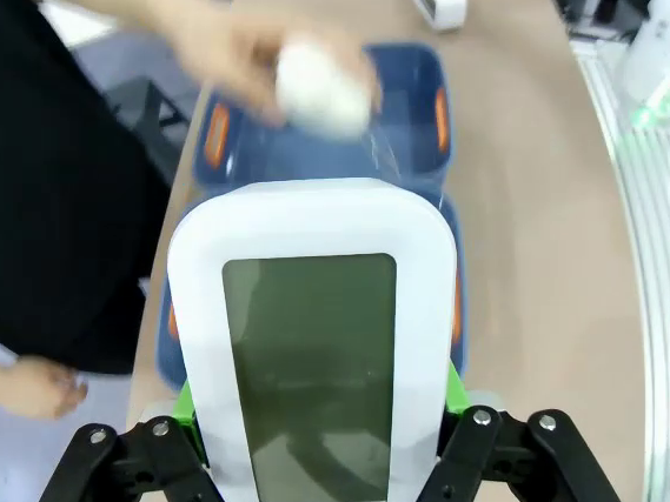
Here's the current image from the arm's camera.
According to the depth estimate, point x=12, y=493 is 123.1 centimetres from the camera.
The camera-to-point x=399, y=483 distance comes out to 10.6 centimetres.
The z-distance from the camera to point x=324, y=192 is 9.3 centimetres.
